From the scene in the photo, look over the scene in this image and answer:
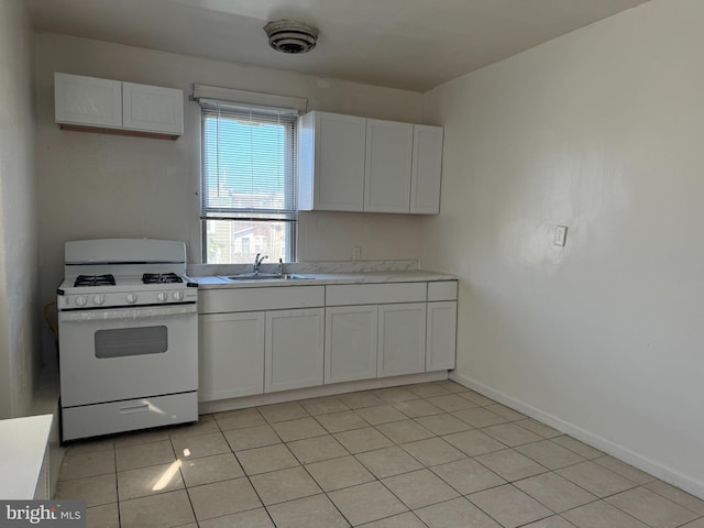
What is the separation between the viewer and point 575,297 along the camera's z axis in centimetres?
297

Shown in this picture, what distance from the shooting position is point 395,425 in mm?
3131

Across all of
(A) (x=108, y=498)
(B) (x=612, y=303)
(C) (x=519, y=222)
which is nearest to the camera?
(A) (x=108, y=498)

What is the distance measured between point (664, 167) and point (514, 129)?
1.12 metres

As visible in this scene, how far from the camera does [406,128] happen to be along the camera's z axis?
3.98 meters

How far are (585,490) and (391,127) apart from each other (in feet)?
9.20

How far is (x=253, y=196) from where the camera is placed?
380 centimetres

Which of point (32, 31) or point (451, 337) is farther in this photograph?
point (451, 337)

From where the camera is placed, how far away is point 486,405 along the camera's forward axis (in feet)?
11.5

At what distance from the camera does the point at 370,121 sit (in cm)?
386

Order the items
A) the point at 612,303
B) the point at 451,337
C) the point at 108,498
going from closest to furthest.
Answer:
1. the point at 108,498
2. the point at 612,303
3. the point at 451,337

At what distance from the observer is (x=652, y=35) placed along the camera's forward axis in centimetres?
253

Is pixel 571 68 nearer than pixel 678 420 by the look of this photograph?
No

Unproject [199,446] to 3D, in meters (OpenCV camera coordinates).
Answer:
(-0.86, 1.02, 2.76)

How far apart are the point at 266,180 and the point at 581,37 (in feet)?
7.65

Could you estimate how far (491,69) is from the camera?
3.59 m

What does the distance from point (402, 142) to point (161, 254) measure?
204 centimetres

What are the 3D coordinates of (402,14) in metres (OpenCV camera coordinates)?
(0.28, -1.39, 2.75)

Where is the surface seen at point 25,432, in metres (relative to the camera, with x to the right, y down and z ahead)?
(-0.88, 0.46, 1.33)

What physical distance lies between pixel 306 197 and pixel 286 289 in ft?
2.65

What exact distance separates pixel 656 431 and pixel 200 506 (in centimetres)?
229

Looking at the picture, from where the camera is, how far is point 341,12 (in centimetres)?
273
